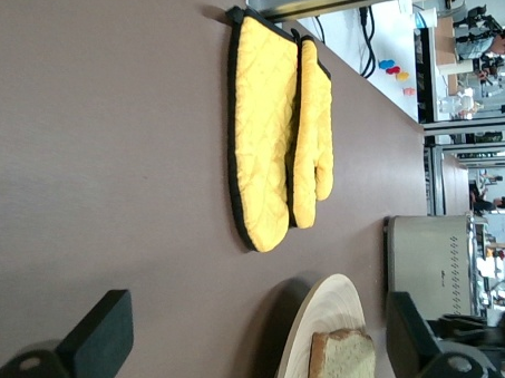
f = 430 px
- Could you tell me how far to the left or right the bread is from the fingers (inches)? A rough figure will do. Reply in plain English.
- 3 inches to the right, more or less.
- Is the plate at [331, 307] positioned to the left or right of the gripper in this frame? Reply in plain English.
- Pretty sure it's right.
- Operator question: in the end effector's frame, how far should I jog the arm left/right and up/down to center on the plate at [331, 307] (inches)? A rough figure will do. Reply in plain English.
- The gripper should go 3 inches to the right and 6 inches down.
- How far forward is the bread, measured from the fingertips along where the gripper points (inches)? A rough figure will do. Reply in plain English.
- 14 inches more.
